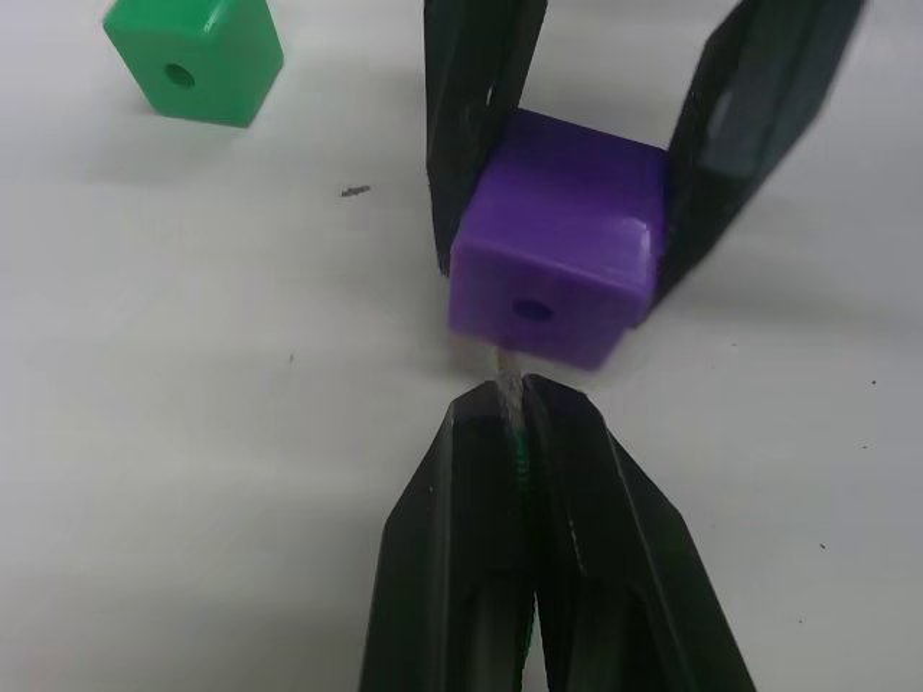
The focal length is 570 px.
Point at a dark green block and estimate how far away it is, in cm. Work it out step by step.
Position in the image: (195, 56)
Endpoints: (126, 64), (283, 64)
Size in the image = 283 − 126 = 157 px
Actual size ≈ 4.0 cm
Distance from the camera = focal length × actual size / size in the image = 570 × 4.0 / 157 = 14.5 cm
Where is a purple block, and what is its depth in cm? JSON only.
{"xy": [555, 260], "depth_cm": 7.6}
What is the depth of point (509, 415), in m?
0.087
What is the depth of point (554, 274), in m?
0.077
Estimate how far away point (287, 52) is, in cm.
16.6
